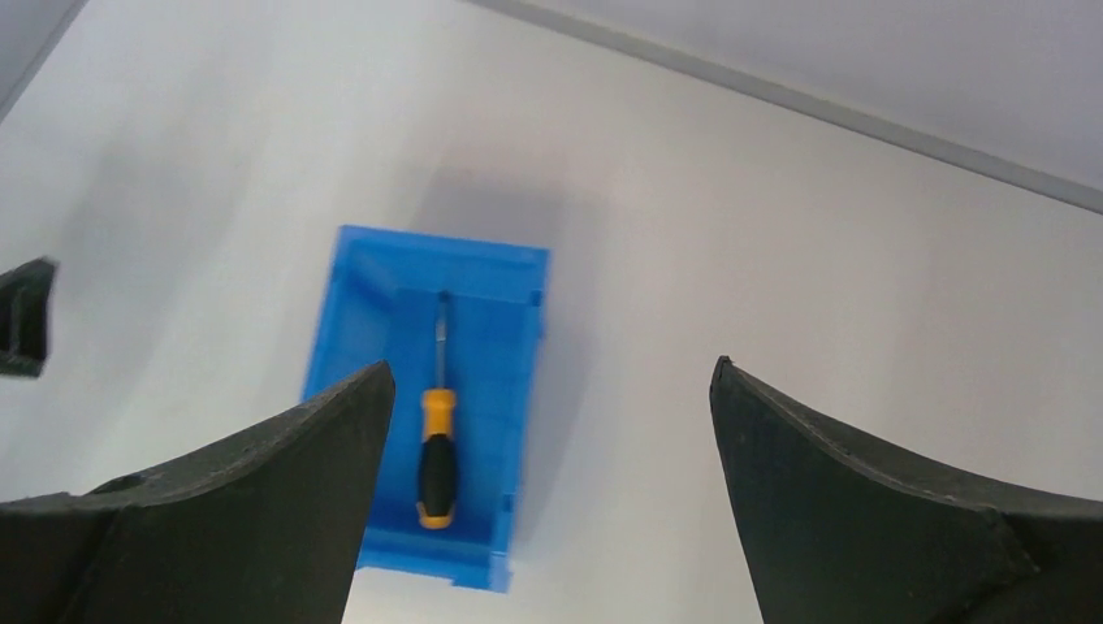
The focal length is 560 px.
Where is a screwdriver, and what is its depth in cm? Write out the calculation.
Position in the image: (438, 471)
Edge pixels: (436, 528), (445, 293)
Size in pixels = sqrt((445 - 436)**2 + (528 - 293)**2) = 235 px
True size ~ 19.2 cm
Depth = focal length * true size / size in pixels = 560 * 19.2 / 235 = 45.8 cm
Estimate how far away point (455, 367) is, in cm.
48.1
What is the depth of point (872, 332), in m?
0.490
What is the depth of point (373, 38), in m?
0.562
